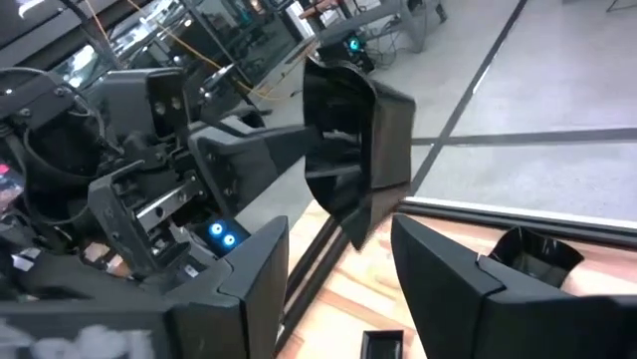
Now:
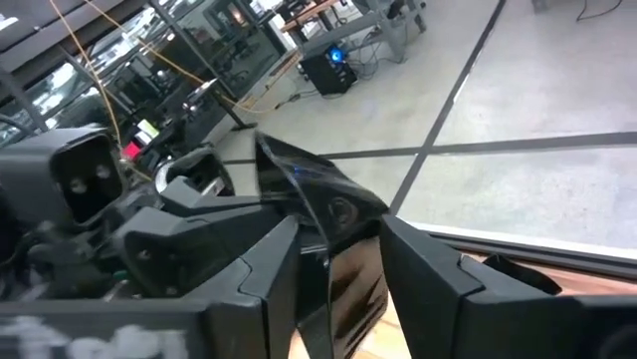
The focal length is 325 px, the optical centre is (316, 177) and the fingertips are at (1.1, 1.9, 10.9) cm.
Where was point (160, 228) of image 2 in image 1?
[222, 140]
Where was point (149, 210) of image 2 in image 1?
[214, 129]
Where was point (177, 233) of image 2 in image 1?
[236, 144]
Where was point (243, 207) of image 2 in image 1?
[290, 128]
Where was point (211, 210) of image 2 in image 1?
[263, 132]
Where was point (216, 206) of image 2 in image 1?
[267, 130]
